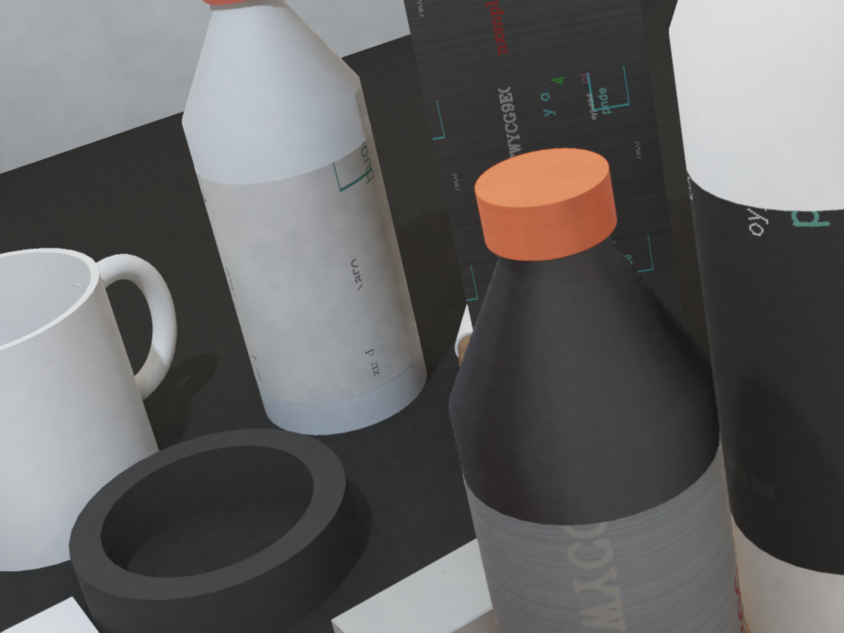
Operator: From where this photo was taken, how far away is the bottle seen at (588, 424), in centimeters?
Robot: 34.5 cm
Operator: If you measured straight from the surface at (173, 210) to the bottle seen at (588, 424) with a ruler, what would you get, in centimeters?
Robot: 54.3 cm
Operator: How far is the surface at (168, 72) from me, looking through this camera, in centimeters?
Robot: 98.2 cm
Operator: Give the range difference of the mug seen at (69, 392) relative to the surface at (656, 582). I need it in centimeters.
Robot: 19.2 cm
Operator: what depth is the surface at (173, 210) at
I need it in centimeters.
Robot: 85.3 cm
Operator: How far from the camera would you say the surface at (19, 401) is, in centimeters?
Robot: 54.6 cm
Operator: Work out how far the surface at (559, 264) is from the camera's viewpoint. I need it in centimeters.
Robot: 34.3 cm
